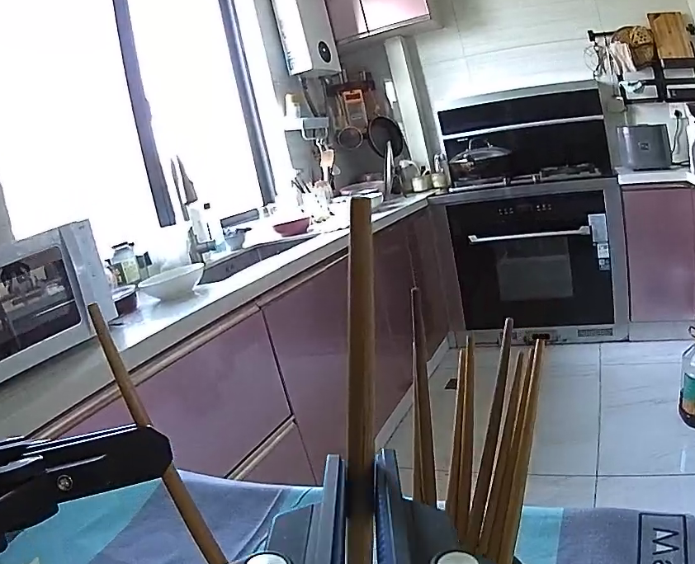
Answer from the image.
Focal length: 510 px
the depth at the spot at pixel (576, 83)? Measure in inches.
90 inches
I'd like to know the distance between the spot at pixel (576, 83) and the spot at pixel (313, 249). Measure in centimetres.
178 centimetres
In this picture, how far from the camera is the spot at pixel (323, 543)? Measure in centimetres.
8 centimetres
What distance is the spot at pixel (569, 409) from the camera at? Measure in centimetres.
172 centimetres
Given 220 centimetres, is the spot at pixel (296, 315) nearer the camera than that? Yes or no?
yes
